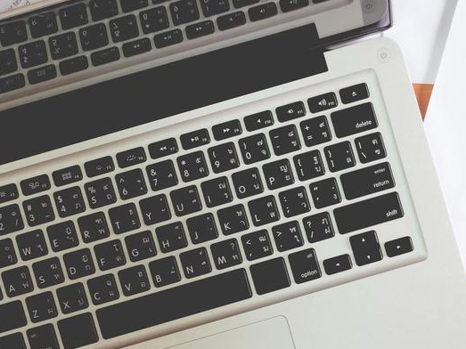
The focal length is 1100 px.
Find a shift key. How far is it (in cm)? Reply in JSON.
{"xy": [369, 213], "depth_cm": 62.3}
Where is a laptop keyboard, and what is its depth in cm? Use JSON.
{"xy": [167, 231], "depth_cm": 62.1}
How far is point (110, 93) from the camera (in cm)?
62.7
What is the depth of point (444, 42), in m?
0.693
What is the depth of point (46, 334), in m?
0.621
